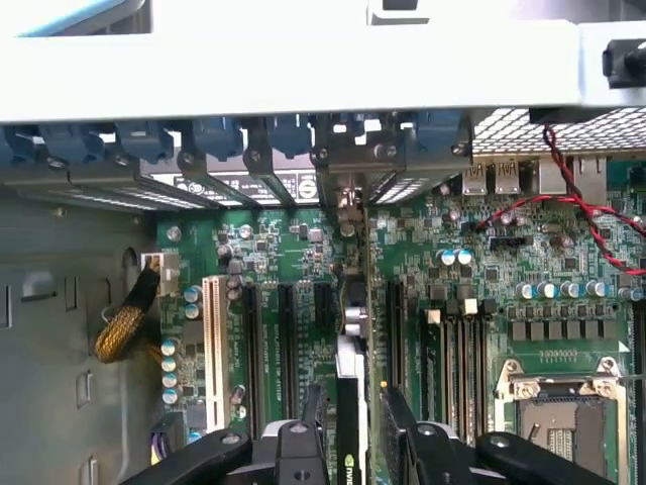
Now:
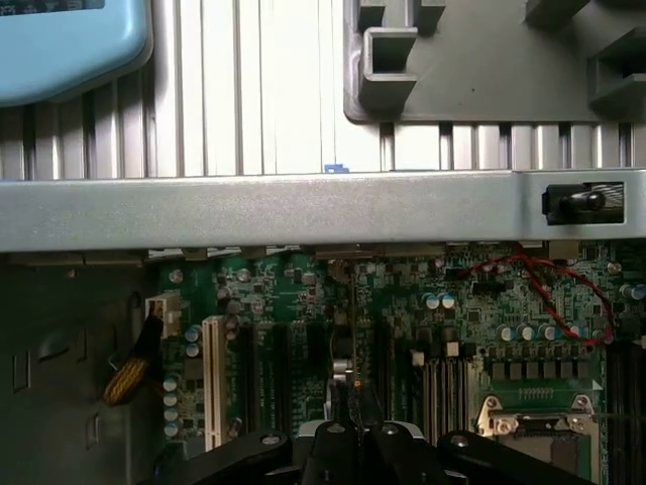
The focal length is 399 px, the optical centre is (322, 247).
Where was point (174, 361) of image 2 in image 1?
[172, 324]
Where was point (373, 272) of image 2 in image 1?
[384, 227]
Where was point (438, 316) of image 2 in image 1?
[454, 274]
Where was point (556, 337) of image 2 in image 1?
[580, 296]
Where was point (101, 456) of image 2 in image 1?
[93, 416]
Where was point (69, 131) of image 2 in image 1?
hidden
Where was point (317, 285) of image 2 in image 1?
[324, 242]
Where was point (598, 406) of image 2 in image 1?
[624, 369]
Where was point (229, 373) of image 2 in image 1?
[231, 337]
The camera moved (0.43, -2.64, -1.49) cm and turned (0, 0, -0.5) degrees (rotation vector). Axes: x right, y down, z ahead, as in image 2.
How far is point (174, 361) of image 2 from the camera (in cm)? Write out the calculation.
Match in image 1: (172, 324)
Lens distortion: small
Without the rotation = (172, 324) rotated by (0, 0, 0.5) degrees = (171, 323)
Disparity in y = 323 - 361 = -38 px
Pixels from centre = 323 - 247 = 76 px
Depth = (focal length × move down - pixels from centre × move ahead) / disparity = (399 × (-2.64) - 76 × (-1.49)) / (-38) = (-1053.36 - (-113.24)) / (-38) = -940.12 / (-38) = 24.7 cm
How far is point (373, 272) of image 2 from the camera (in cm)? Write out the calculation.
Match in image 1: (384, 227)
Lens distortion: small
Without the rotation = (384, 227) rotated by (0, 0, 0.5) degrees = (384, 228)
Disparity in y = 228 - 272 = -44 px
Pixels from centre = 228 - 247 = -19 px
Depth = (focal length × move down - pixels from centre × move ahead) / disparity = (399 × (-2.64) - (-19) × (-1.49)) / (-44) = (-1053.36 - 28.31) / (-44) = -1081.67 / (-44) = 24.6 cm
